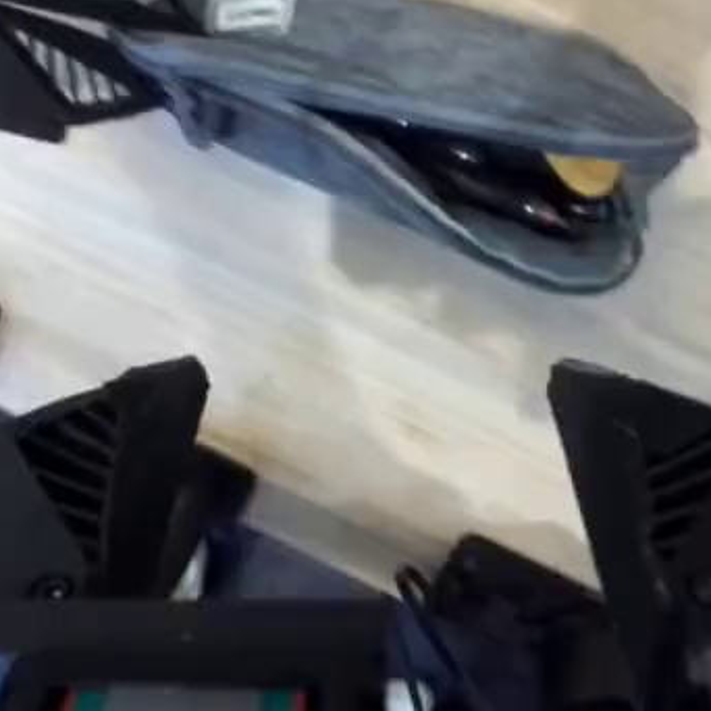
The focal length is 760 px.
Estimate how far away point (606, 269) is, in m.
0.304
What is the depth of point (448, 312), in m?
0.392
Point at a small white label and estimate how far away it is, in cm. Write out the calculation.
Pixel: (242, 11)
Endpoints: (206, 12), (292, 12)
Size in pixels = 292 - 206 = 86 px
Actual size ≈ 3.5 cm
Depth = focal length × actual size / size in pixels = 760 × 3.5 / 86 = 30.9 cm
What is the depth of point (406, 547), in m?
0.457
